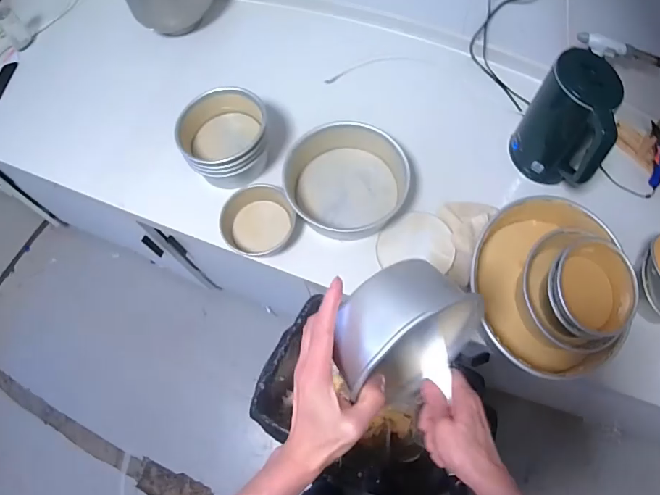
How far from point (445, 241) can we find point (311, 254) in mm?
239

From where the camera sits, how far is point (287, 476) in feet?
1.202

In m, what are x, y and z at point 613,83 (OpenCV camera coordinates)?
(0.471, -0.283, 0.601)

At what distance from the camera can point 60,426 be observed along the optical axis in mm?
1441

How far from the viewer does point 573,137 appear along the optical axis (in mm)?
692

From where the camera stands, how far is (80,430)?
4.737 feet

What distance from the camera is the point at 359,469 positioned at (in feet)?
2.828

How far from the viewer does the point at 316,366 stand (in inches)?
14.97

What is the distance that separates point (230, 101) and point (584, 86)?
0.657 m

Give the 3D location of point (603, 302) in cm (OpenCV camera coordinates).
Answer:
(47.7, 9.0, 66.9)

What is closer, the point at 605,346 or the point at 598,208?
the point at 605,346

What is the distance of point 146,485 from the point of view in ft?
4.509

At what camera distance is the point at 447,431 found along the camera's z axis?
42.1cm

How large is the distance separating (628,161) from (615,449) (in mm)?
1152

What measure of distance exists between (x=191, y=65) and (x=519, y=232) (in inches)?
36.04

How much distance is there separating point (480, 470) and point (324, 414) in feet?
0.567

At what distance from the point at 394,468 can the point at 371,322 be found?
2.114ft

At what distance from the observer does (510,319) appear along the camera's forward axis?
2.378 feet

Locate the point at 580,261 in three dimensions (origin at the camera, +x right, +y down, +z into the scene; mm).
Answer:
(433, 19, 687)
